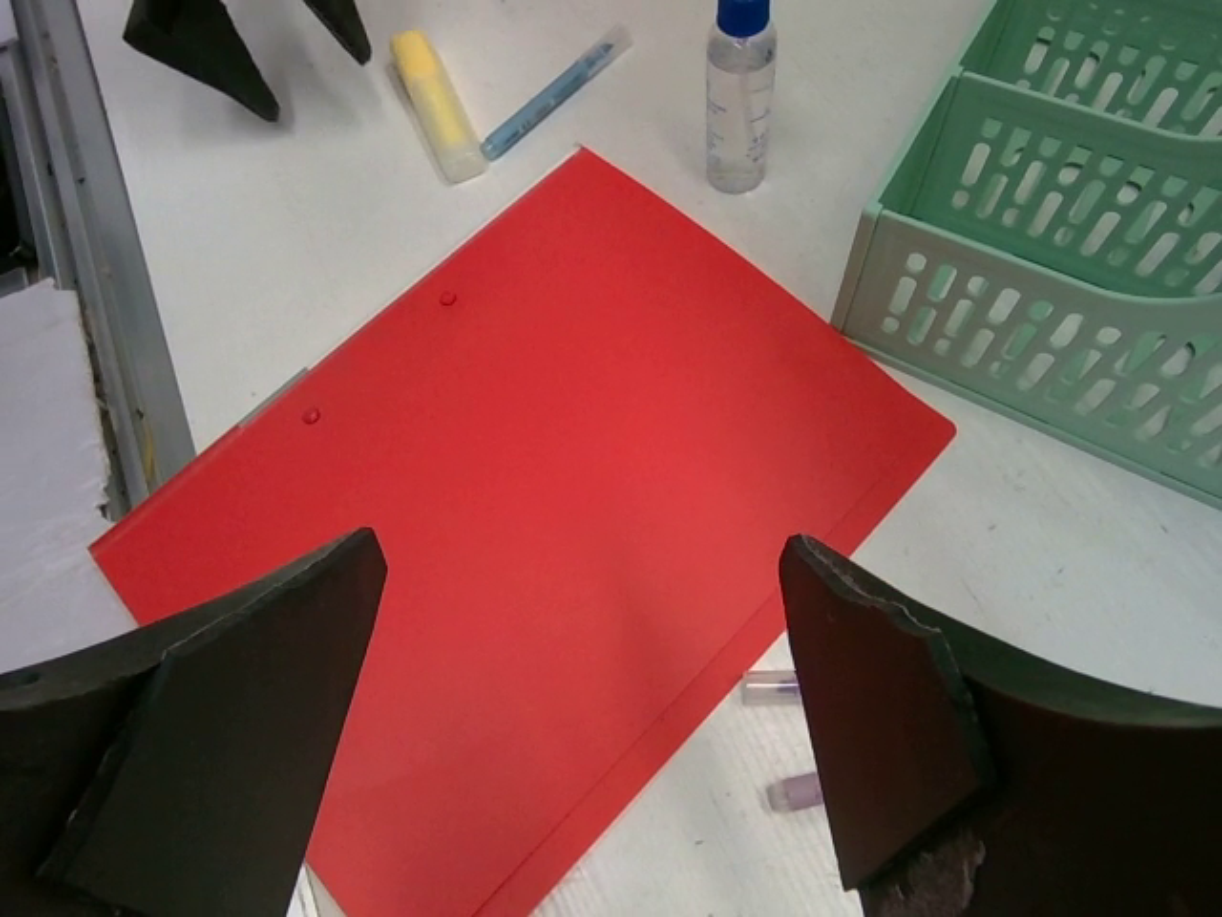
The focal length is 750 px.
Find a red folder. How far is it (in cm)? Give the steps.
Location: (575, 480)
Edge pixels: (365, 328), (696, 725)
Span in pixels = √((696 - 365)² + (725 - 328)²) = 517 px
Real span ≈ 24.2 cm
Depth = focal length · real span / span in pixels = 750 · 24.2 / 517 = 35.1 cm
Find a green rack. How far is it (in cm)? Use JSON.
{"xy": [1070, 251], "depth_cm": 34.0}
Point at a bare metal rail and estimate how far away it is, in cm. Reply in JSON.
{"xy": [86, 287], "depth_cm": 43.4}
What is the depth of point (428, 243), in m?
0.41
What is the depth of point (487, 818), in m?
0.28
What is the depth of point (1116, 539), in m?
0.31
